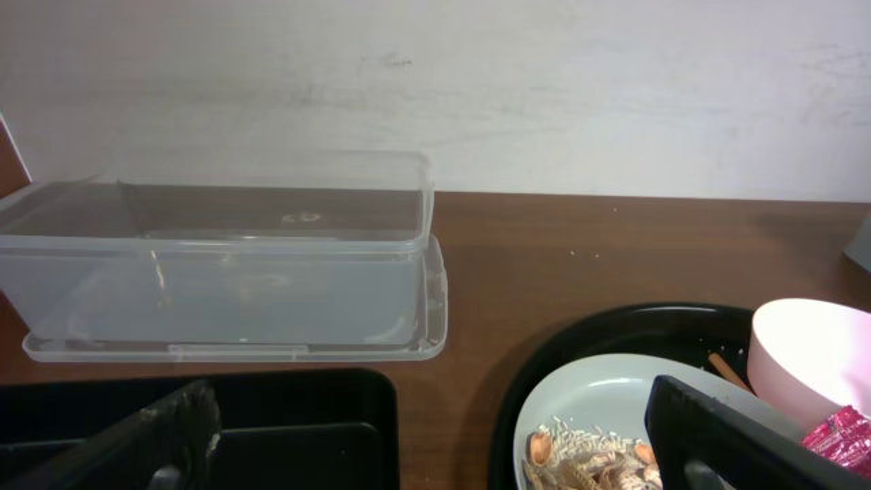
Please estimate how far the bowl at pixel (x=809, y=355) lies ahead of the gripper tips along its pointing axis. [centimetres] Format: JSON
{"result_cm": 19.3}
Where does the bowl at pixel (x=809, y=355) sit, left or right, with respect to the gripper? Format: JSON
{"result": "right"}
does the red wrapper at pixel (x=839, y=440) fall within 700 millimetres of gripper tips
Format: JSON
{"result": true}
